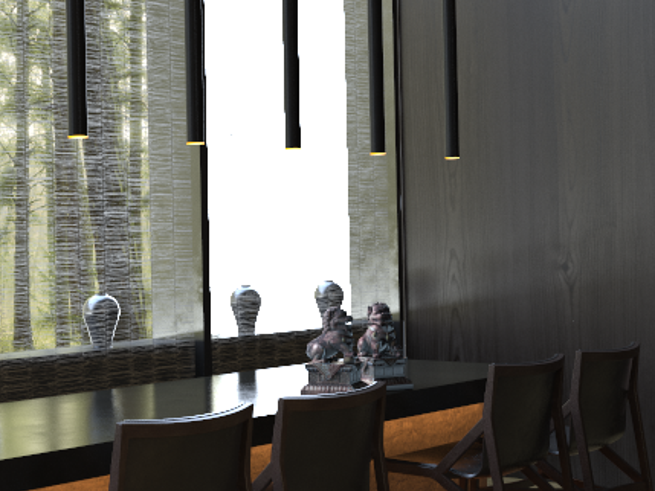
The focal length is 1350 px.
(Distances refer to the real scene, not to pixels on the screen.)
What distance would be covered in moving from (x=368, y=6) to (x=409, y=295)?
2398mm

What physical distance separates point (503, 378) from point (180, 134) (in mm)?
2315

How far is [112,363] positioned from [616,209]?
2528 millimetres

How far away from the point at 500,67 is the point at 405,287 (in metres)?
1.30

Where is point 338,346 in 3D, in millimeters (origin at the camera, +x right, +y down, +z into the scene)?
(37, 352, 4702)

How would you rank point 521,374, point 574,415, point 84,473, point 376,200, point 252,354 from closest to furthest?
point 84,473, point 521,374, point 574,415, point 252,354, point 376,200

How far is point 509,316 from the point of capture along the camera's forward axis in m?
6.95

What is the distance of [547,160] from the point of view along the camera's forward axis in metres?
6.79

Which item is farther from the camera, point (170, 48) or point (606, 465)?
point (606, 465)

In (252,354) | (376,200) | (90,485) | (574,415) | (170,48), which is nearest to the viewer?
(90,485)

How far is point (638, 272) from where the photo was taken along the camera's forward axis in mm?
6482

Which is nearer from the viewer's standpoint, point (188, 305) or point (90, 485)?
point (90, 485)

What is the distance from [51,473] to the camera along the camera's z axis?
3.58m

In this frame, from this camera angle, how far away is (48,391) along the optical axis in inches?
220

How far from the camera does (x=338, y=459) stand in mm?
3845

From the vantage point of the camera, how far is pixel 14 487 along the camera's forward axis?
349cm

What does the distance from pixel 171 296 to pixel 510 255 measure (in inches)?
70.4

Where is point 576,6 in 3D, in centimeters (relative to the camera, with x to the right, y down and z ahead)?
(123, -118, 667)

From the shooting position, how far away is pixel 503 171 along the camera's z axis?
274 inches

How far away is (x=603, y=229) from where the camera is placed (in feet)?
21.6

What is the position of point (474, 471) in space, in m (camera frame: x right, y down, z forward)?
(0.50, 0.77, 4.60)

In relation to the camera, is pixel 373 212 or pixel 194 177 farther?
pixel 373 212

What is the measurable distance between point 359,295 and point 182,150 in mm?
1681
